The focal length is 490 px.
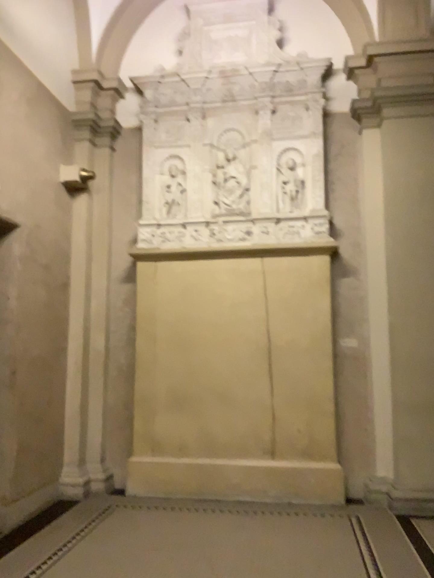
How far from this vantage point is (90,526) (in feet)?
13.9

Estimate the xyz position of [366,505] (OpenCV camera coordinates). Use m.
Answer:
(1.43, 2.12, 4.72)

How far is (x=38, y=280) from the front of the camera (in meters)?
4.80

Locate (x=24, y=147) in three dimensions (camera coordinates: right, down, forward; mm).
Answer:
(-1823, -1329, 4602)

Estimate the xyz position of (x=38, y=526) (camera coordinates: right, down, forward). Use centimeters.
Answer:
(-157, 209, 426)

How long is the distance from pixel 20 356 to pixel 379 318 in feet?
11.5

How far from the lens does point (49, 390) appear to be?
4969 millimetres

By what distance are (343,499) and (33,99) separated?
506 centimetres

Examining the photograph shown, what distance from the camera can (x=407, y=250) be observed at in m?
4.84

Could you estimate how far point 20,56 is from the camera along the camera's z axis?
4.51m

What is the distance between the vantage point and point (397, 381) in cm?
482

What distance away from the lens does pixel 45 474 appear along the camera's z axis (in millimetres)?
4777

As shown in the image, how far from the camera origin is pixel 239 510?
15.2 feet

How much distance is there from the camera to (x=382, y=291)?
4.97m
